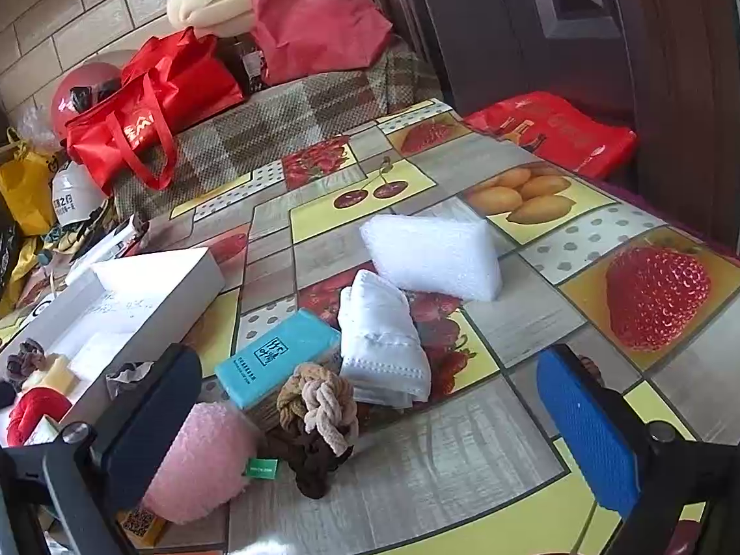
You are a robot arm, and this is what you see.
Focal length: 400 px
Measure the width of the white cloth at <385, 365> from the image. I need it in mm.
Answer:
Roughly 40 mm.
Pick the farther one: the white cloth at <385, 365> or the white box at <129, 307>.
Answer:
The white box.
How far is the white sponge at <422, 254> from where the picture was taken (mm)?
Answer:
Roughly 245 mm.
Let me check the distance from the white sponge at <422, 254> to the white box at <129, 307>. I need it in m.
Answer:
Roughly 0.344 m.
